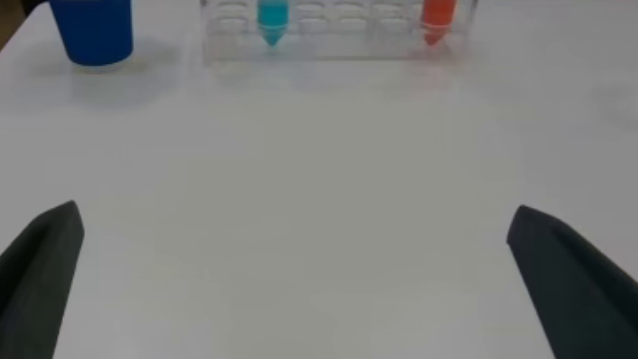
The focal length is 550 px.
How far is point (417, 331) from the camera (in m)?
0.28
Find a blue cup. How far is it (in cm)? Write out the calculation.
Pixel: (102, 26)
Edge pixels: (51, 7), (131, 4)
Size in the image = √((131 - 51)² + (7 - 4)²) = 80 px
Physical size ≈ 6.5 cm
Depth = focal length · physical size / size in the image = 550 · 6.5 / 80 = 44.7 cm
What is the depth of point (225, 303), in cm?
29.5
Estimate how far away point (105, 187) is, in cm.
36.9
